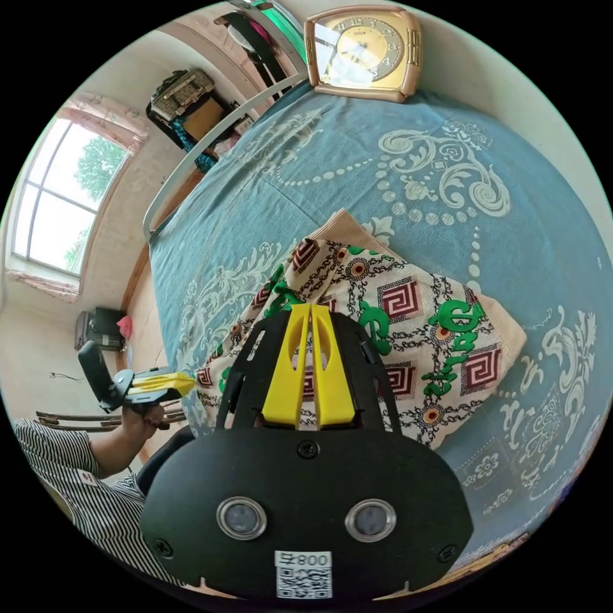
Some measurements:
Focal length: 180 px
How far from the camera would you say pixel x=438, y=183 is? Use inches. I'd estimate 7.9 inches.
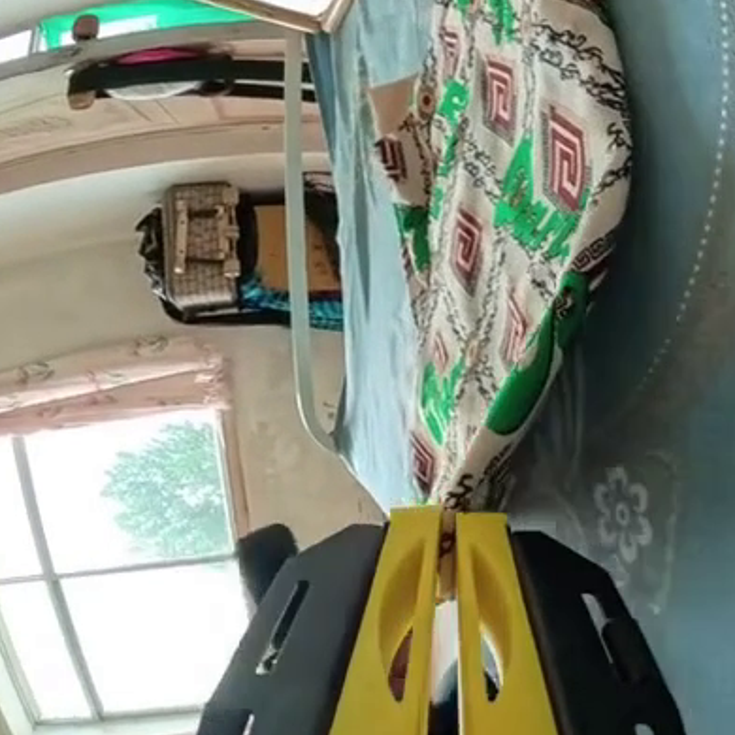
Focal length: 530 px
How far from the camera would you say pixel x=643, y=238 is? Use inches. I'd estimate 8.0 inches.
